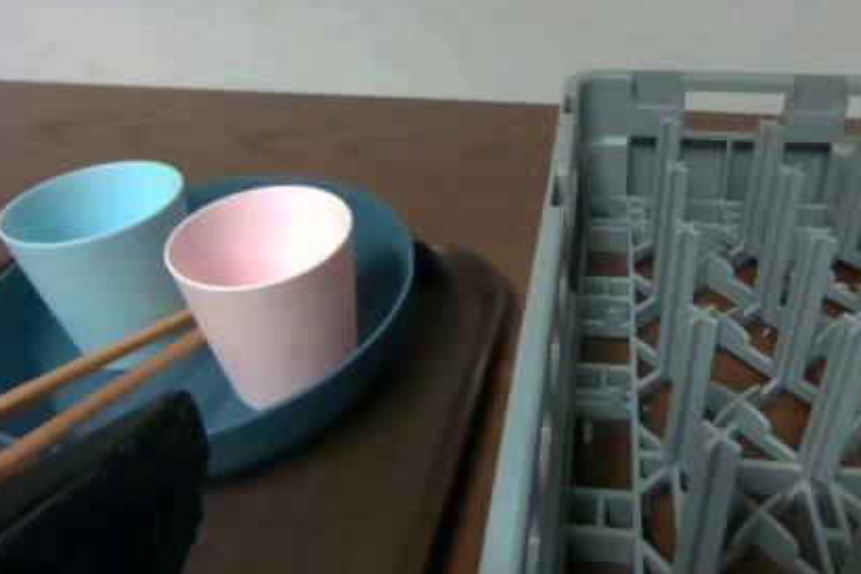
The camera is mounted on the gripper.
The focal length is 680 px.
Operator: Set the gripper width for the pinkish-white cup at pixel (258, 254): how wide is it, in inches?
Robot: about 2.7 inches
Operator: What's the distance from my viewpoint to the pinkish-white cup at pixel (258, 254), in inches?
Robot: about 12.4 inches
